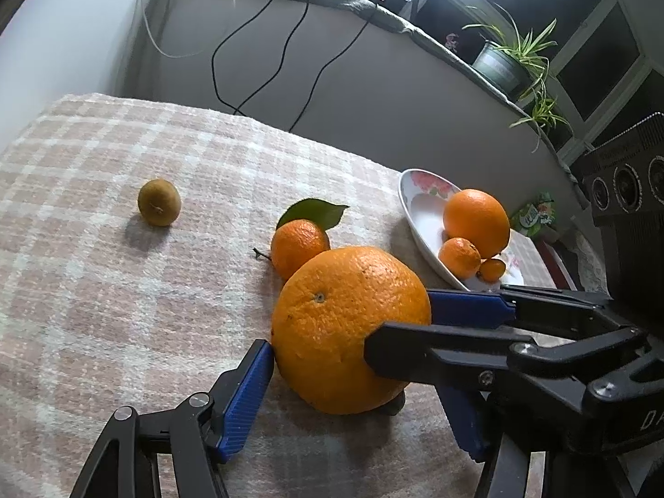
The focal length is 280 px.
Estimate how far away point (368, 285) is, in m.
0.104
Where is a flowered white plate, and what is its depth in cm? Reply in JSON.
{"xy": [425, 193], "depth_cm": 29.4}
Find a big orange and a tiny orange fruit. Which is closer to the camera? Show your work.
Big orange: pixel (343, 292), depth ≈ 10.4 cm
Tiny orange fruit: pixel (458, 255), depth ≈ 22.8 cm
Compare the depths: 10.4 < 22.8
Closer to the camera: big orange
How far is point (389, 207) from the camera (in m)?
0.279
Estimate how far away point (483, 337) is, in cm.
7.3
